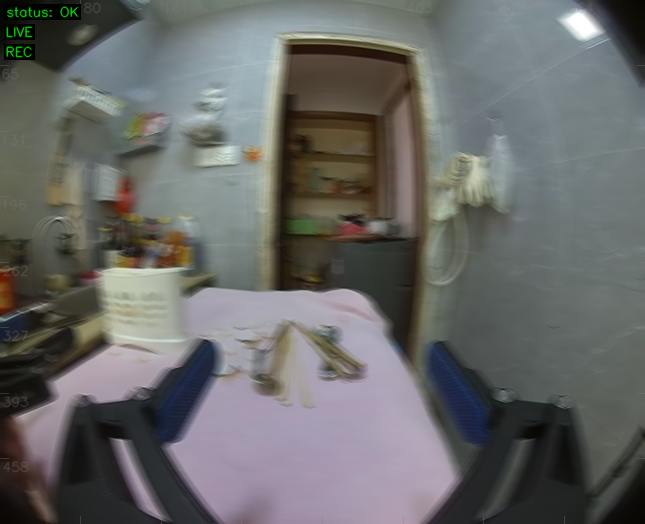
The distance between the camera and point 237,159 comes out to 93.0cm.
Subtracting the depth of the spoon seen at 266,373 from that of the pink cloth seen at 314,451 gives -12.2cm.
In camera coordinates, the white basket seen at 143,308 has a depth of 30.5cm.
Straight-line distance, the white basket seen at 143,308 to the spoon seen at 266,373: 21.3cm.
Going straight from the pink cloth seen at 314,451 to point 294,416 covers 5.3cm.
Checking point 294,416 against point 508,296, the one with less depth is point 294,416.
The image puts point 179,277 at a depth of 33.3cm.
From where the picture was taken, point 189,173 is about 92.4cm away.
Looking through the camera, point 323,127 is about 218.1cm away.
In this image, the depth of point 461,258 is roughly 89.9cm.
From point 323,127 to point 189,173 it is 171.0cm.
